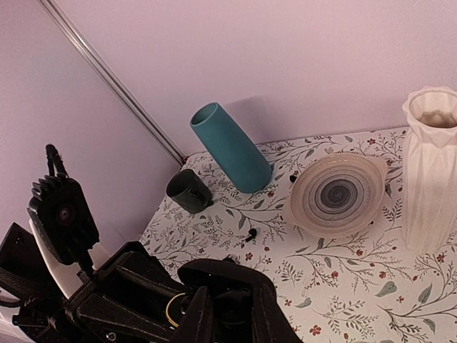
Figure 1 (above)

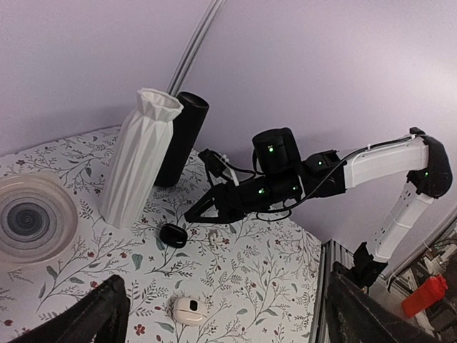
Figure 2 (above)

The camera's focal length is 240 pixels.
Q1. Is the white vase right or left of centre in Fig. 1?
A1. Right.

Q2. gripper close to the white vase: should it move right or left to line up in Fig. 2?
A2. Left.

